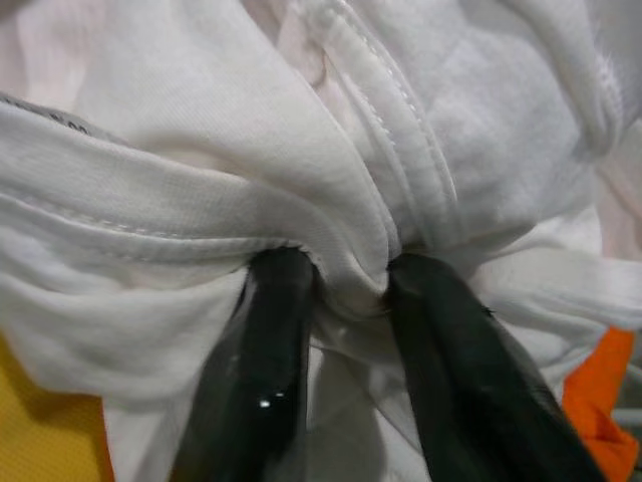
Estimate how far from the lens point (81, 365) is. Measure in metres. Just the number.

0.087

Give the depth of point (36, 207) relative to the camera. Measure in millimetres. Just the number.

70

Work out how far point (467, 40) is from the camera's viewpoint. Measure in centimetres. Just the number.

7.9

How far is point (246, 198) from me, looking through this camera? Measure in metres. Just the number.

0.078

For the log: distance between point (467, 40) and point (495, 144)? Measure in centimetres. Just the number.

2.1

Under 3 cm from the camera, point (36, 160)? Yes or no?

no

